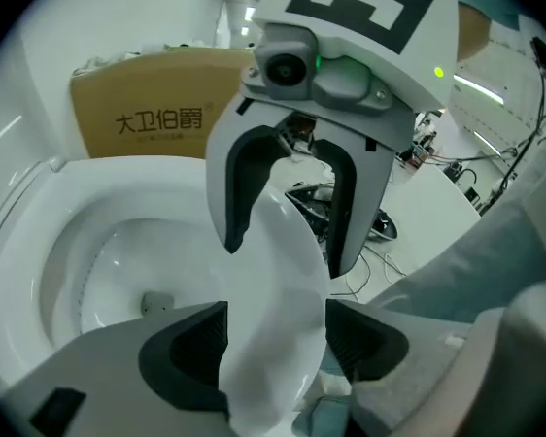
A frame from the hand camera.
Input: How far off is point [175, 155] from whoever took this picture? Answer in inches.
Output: 20.1 inches.
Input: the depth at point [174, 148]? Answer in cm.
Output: 48.6 centimetres.
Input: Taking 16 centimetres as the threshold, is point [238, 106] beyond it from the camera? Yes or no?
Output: No.
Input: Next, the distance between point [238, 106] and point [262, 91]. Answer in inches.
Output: 0.9 inches.
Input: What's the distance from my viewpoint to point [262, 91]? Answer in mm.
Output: 76 millimetres.
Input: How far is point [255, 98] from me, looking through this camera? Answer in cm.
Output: 8.1 centimetres.
